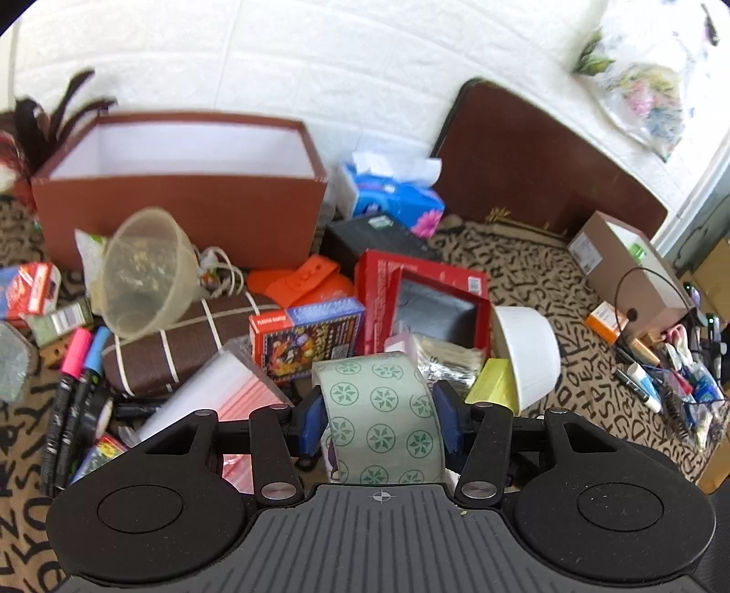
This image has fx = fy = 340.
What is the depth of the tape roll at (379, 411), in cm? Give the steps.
Actual span ≈ 3.9 cm
Opposite edges: (330, 433), (435, 410)
Apparent span = sqrt((435 - 330)^2 + (433 - 410)^2) = 107 px
Depth = focal length * actual span / apparent span = 340 * 3.9 / 107 = 12.4 cm
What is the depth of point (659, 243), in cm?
94.2
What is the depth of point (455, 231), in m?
0.530
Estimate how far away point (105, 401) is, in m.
0.174
